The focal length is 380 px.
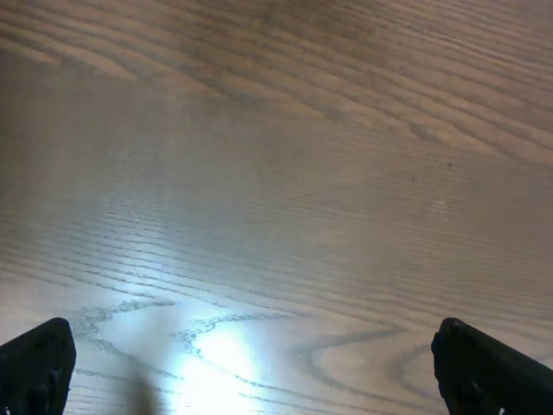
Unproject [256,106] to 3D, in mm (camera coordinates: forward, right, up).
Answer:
(319, -18, 86)

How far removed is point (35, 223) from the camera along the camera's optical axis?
0.973 ft

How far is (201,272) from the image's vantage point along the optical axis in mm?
329

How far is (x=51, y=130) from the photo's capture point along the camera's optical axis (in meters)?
0.29

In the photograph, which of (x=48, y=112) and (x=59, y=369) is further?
(x=48, y=112)

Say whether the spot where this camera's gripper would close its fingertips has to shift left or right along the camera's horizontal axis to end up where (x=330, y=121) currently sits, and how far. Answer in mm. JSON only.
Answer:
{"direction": "right", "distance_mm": 54}

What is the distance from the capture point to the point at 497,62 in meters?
0.36

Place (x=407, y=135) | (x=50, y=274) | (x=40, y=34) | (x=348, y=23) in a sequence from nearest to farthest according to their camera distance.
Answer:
1. (x=40, y=34)
2. (x=50, y=274)
3. (x=348, y=23)
4. (x=407, y=135)

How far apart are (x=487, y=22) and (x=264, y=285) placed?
312mm

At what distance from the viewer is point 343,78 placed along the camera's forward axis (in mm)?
331

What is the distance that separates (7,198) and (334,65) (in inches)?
11.67

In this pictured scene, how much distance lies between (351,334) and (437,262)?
10.8 cm

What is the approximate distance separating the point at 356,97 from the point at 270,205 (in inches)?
4.80

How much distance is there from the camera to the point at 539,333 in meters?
0.41

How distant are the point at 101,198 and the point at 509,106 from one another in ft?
1.25

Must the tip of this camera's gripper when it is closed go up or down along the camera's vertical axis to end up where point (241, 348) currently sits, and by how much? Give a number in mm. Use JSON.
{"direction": "down", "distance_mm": 97}

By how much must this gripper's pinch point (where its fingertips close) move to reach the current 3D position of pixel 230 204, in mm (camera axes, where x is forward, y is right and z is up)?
(232, -33, 36)

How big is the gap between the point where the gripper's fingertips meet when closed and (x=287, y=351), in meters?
0.28

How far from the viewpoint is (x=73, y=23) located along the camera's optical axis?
28.3cm

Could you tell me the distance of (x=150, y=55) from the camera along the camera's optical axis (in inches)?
11.71

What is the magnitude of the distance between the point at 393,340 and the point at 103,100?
34.5 centimetres

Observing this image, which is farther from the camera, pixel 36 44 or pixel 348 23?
pixel 348 23

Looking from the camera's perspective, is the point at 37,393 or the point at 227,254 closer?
the point at 37,393

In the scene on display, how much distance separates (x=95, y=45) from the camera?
288mm

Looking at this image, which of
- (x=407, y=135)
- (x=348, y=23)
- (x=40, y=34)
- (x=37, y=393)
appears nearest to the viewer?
(x=37, y=393)

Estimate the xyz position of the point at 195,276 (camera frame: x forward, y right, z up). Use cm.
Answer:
(32.8, -7.3, -6.1)

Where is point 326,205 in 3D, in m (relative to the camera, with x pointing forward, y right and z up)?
(0.343, 0.045, 0.002)
